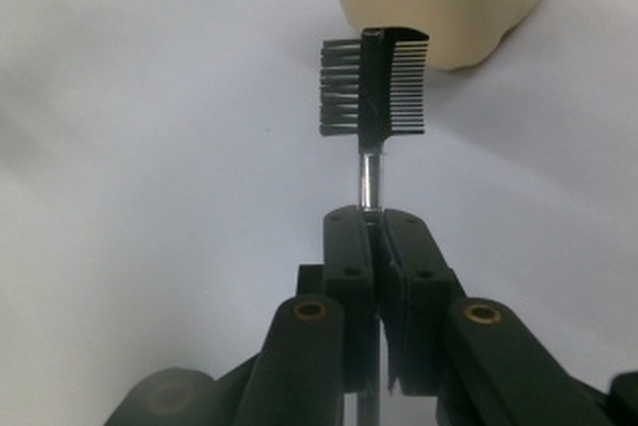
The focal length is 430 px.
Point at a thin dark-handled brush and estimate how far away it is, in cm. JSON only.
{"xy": [371, 66], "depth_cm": 8.8}
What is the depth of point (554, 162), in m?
0.172
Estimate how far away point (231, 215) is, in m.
0.207
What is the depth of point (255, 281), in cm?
18.9
